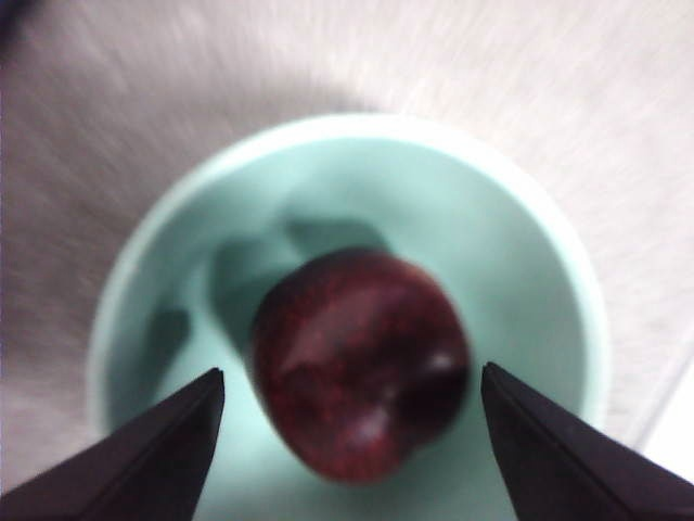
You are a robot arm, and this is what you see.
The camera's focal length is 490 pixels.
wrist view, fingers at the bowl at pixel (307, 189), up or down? Up.
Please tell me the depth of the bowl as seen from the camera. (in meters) 0.144 m.
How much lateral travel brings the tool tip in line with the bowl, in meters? Left: 0.015 m.
